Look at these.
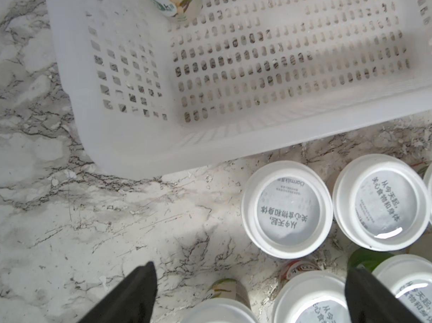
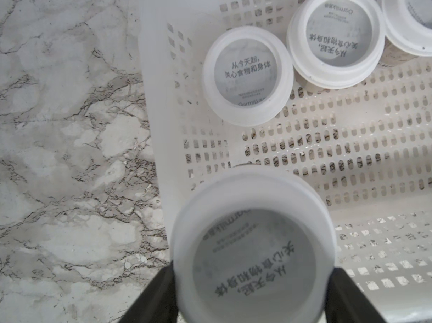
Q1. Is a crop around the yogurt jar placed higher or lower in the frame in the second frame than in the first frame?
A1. higher

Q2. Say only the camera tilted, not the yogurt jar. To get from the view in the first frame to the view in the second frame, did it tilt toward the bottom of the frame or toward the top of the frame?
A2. toward the bottom of the frame

